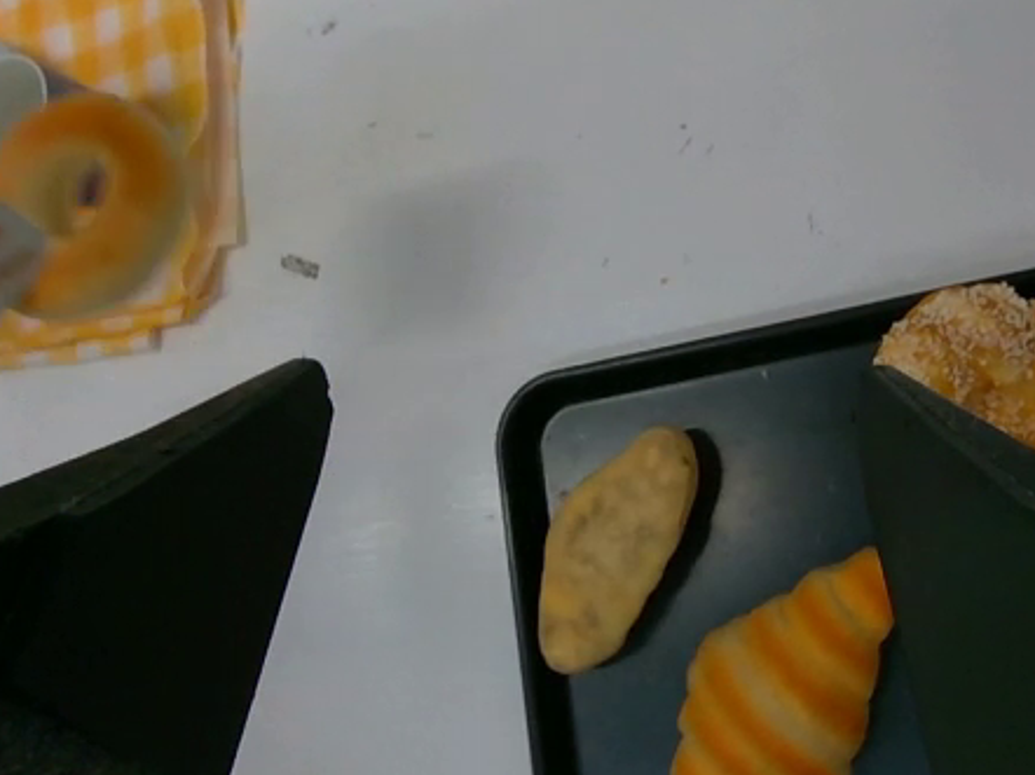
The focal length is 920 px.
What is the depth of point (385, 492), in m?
0.530
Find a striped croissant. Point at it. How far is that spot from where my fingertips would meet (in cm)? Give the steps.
Where the fingertips would meet: at (586, 383), depth ≈ 14.9 cm
Striped croissant: at (780, 680), depth ≈ 40.1 cm
Ahead = object depth − fingertip depth = 40.1 − 14.9 = 25.2 cm
Right of the fingertips ≈ 7.5 cm
Down from the fingertips ≈ 16.3 cm
Straight-line distance = √(ahead² + right² + down²) = √(25.2² + 7.5² + 16.3²) = 30.9 cm
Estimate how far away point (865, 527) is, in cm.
44.8
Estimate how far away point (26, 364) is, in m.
0.633
